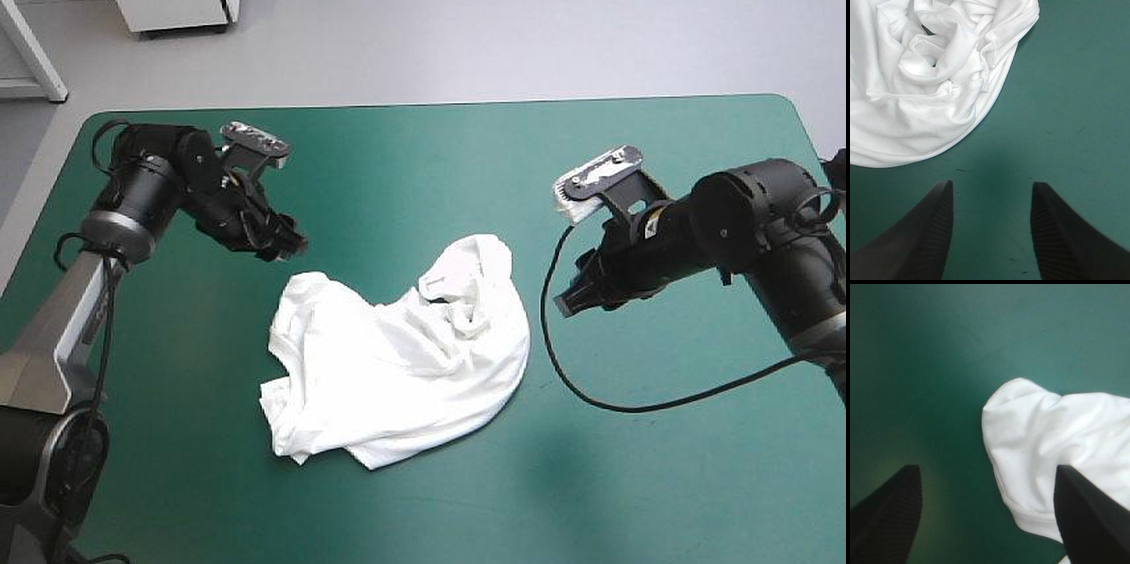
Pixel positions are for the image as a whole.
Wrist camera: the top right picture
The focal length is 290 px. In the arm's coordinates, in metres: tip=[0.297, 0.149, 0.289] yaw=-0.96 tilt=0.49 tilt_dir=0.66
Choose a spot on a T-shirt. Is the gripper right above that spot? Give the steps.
T-shirt: pixel (907, 81)
Spot straight below the gripper: (993, 176)
Error right in the image ≈ -0.090 m
Error up in the image ≈ 0.098 m
Image right, in the arm's axes = (cos(yaw), sin(yaw)) = (cos(-0.96), sin(-0.96)) = (0.574, -0.819)
Image up, in the arm's axes = (-sin(yaw), cos(yaw)) = (0.819, 0.574)
Move = error right · image right + error up · image up = -0.090 · (0.574, -0.819) + 0.098 · (0.819, 0.574) = (0.029, 0.130) m
Target = tip + move = (0.297, 0.149) + (0.029, 0.130) = (0.326, 0.279) m
Distance to move = √(0.029² + 0.130²) = 0.133 m
Lined up (within 0.02 m)? 0.133 ≥ 0.02, so no
